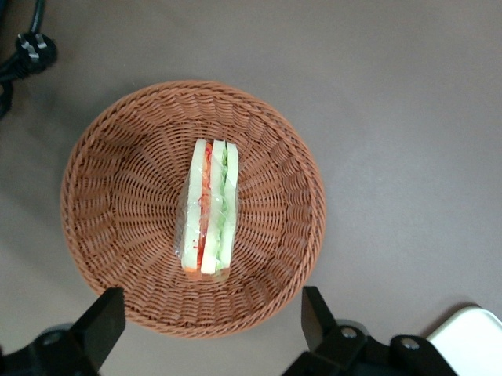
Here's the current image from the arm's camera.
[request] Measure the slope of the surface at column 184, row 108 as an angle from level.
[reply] around 51 deg
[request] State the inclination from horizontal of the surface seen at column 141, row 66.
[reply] around 0 deg
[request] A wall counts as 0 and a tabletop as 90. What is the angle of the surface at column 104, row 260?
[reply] around 35 deg
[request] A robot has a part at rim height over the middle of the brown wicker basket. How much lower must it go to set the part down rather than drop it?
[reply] around 2.0 inches
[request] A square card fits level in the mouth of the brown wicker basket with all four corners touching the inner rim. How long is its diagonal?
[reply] around 10.8 inches
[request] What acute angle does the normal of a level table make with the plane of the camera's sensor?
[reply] around 82 deg
